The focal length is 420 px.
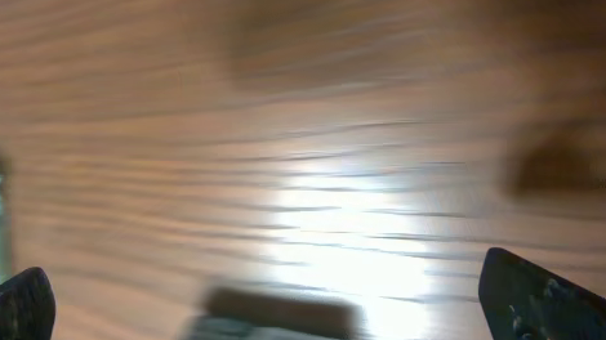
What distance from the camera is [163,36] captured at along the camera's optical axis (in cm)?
12.8

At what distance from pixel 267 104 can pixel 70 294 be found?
6.07 inches

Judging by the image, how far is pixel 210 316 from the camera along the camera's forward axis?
0.560 ft

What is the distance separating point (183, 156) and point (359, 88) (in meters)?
0.07

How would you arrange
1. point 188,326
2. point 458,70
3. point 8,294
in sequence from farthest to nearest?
1. point 188,326
2. point 458,70
3. point 8,294

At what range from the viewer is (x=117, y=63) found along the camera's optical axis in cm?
13.7

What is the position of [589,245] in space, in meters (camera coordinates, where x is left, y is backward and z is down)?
(-0.071, -0.113, 0.018)

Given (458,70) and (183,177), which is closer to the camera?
(458,70)

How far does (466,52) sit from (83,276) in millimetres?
186

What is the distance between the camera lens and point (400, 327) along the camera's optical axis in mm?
142

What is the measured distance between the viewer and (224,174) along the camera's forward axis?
14.1 centimetres

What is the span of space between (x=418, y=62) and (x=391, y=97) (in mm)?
11

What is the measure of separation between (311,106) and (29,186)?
144 mm

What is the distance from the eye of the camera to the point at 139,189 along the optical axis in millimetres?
157

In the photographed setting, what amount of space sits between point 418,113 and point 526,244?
0.146 feet

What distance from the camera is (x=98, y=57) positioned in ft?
0.46

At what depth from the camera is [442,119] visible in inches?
4.39

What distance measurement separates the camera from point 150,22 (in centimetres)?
12.7

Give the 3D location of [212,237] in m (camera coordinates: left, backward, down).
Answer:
(0.034, -0.154, 0.025)

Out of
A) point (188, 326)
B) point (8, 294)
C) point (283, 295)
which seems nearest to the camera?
point (8, 294)

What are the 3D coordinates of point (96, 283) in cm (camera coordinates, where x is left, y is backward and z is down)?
(9.8, -19.0, 5.4)

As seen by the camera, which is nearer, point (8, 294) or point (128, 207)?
point (8, 294)

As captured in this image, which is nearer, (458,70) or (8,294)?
(8,294)
